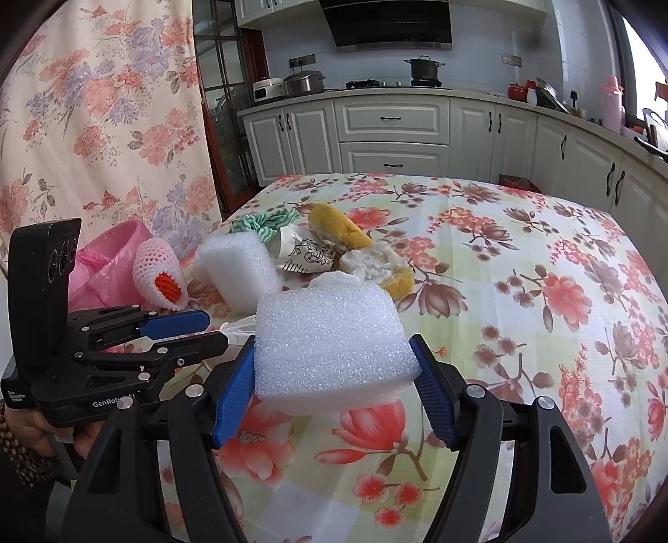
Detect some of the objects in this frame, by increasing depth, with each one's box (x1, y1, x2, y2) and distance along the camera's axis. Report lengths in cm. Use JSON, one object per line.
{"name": "yellow sponge", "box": [309, 203, 372, 251], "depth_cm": 25.4}
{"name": "black cooking pot", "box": [404, 55, 445, 80], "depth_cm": 122.9}
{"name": "silver rice cooker", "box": [252, 78, 286, 104], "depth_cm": 163.2}

